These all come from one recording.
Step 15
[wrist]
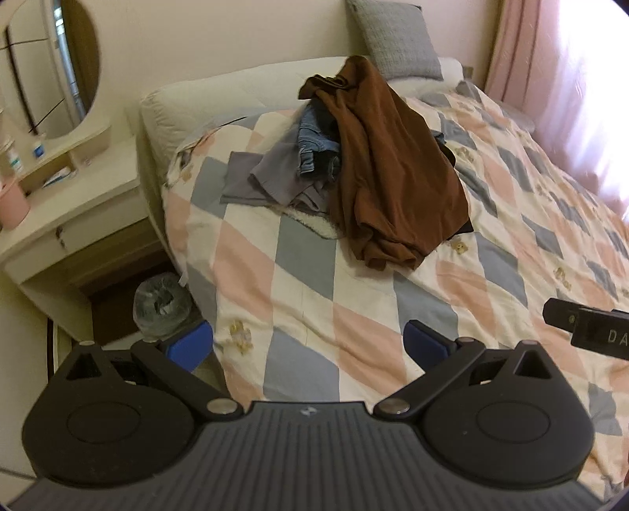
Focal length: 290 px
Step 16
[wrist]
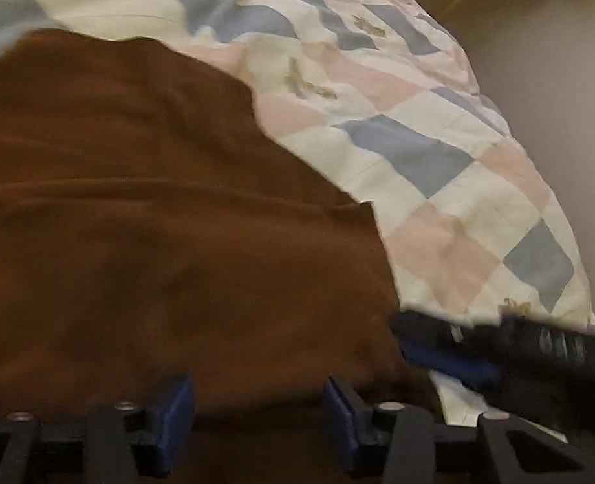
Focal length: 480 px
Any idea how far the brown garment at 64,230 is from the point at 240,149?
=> Approx. 154 mm
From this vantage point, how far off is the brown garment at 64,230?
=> Approx. 210 mm
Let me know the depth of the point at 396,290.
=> Approx. 369 mm
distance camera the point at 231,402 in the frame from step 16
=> Approx. 223 mm
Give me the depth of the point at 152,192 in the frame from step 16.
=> Approx. 256 mm
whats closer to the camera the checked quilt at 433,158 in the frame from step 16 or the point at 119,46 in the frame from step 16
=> The point at 119,46 in the frame from step 16
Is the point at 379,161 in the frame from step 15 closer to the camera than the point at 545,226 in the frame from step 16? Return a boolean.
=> True
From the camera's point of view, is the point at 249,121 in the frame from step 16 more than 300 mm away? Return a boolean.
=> True
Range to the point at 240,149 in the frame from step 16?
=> Approx. 333 mm
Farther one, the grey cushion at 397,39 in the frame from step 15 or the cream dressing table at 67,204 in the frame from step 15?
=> The grey cushion
